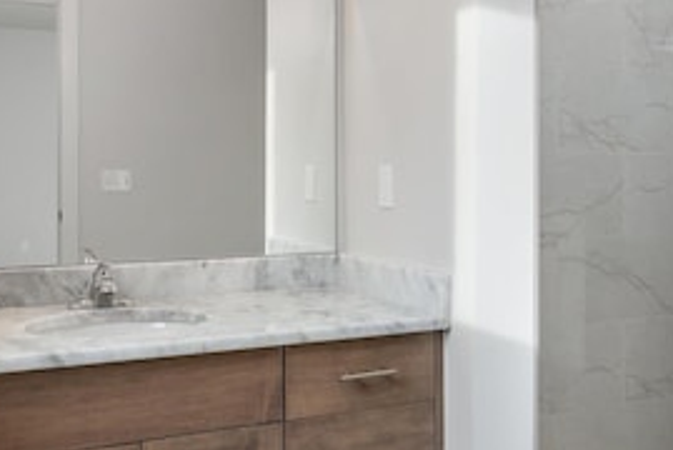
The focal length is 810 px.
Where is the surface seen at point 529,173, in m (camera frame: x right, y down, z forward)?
(0.47, -0.13, 1.99)

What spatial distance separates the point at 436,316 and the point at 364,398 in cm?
29

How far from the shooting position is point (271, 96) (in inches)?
103

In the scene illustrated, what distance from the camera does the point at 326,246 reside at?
2661mm

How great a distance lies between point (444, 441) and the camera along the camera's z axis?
2.20 metres

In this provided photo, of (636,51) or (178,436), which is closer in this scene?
(178,436)

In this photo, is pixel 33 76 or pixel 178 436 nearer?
pixel 178 436

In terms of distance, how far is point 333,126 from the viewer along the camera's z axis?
2663 mm

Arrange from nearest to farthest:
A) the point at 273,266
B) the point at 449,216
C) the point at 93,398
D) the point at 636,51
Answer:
the point at 93,398, the point at 449,216, the point at 273,266, the point at 636,51

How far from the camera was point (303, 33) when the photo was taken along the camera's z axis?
2.63 metres

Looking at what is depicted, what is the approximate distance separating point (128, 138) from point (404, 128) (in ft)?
2.73

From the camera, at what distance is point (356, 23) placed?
2.57 m

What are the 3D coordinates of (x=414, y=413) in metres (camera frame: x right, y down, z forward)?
(0.20, 0.49, 2.16)

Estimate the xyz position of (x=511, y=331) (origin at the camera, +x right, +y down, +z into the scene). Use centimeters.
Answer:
(43, 26, 204)

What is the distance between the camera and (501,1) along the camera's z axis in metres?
1.98

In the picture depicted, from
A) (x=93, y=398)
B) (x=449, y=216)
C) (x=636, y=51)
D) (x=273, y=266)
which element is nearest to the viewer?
(x=93, y=398)

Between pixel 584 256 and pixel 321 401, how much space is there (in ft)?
4.83

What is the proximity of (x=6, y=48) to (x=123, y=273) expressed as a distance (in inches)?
28.7

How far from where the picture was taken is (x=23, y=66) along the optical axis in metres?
2.28

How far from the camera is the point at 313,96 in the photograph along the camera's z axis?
264cm

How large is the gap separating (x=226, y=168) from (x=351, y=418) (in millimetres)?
912

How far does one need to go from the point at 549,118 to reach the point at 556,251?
1.62 ft

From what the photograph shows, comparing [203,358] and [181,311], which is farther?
[181,311]
